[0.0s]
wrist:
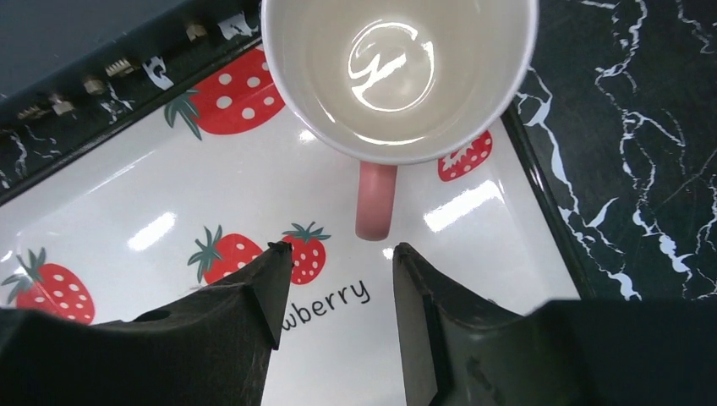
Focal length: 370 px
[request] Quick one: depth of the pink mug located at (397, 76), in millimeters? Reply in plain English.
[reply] The camera is 204 mm from the pink mug located at (397, 76).
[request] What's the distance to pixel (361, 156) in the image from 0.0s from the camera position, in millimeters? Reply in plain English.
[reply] Roughly 114 mm from the viewpoint.
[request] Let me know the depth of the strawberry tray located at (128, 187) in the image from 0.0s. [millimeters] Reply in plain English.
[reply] The strawberry tray located at (128, 187) in the image from 0.0s sits about 234 mm away.
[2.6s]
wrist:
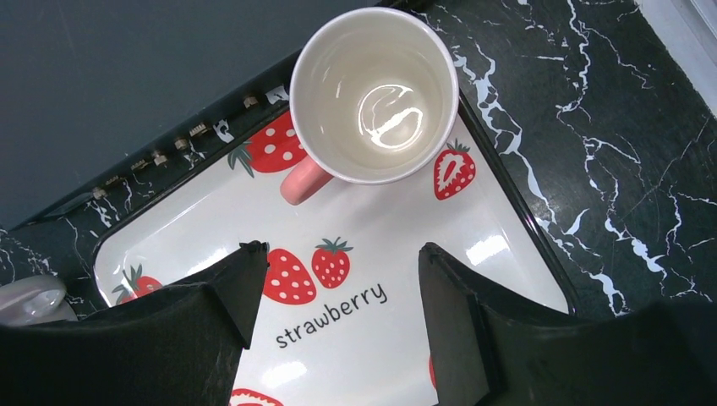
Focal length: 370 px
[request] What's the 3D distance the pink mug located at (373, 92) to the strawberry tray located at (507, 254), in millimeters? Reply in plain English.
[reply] Just about 157 mm.
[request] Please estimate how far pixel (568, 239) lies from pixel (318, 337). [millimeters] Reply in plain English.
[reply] Approximately 213 mm.
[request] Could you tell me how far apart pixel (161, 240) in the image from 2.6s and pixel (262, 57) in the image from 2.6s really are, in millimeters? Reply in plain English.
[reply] Roughly 189 mm.
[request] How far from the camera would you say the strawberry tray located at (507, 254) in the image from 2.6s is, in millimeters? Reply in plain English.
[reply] The strawberry tray located at (507, 254) in the image from 2.6s sits about 274 mm away.
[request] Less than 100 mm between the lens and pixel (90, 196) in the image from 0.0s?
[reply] no
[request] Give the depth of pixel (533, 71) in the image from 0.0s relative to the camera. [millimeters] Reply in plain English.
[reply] Maybe 206 mm.
